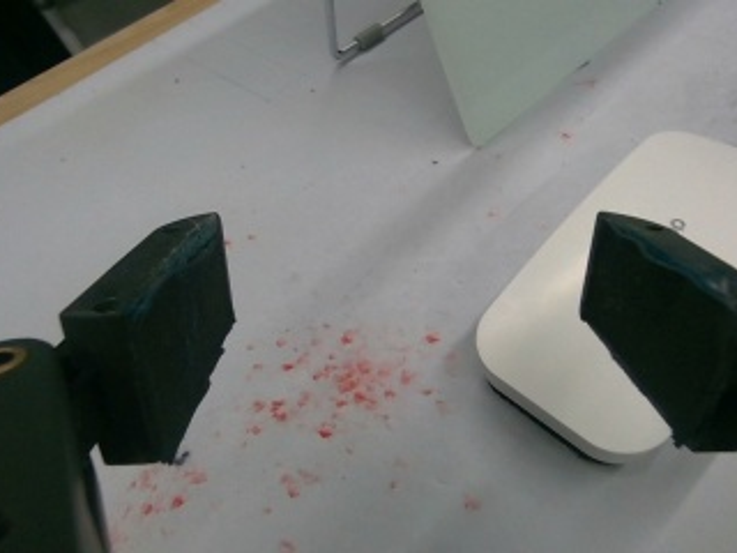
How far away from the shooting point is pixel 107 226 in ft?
0.851

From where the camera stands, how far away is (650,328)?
84 millimetres

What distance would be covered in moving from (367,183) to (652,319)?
17.4 cm

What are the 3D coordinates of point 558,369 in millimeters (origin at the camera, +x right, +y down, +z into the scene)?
(56, 28, 146)

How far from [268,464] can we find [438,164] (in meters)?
0.154

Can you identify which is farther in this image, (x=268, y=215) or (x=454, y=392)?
(x=268, y=215)

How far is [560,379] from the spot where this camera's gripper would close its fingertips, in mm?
70

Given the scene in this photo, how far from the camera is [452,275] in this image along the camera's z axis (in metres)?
0.200

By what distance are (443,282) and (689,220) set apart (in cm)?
8.9

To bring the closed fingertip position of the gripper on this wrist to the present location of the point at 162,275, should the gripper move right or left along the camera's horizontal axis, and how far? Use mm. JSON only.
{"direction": "left", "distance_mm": 41}

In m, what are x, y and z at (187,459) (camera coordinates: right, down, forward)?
(-0.062, 0.063, 0.174)

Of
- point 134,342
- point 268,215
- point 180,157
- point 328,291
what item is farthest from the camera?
point 180,157

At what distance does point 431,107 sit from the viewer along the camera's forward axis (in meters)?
0.270

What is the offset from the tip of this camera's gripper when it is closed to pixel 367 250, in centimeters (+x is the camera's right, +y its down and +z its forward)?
(-0.8, -0.7, 10.9)

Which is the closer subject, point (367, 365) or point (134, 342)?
point (134, 342)

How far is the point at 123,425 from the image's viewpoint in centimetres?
7.6

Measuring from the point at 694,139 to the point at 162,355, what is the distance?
0.205 metres

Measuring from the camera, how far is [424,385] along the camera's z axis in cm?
17.3

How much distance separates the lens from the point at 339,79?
0.992 feet

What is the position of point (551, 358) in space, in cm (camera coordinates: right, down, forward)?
(5.5, 2.5, 14.9)

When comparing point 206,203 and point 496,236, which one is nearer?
point 496,236

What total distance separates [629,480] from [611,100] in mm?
185

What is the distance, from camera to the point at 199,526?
15.9 cm

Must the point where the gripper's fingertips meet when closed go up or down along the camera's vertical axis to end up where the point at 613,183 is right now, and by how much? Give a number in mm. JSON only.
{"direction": "up", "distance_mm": 31}

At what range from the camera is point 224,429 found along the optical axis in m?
0.178

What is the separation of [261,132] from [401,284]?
0.140m

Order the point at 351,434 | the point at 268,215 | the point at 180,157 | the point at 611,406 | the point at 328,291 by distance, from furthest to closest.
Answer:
1. the point at 180,157
2. the point at 268,215
3. the point at 328,291
4. the point at 351,434
5. the point at 611,406
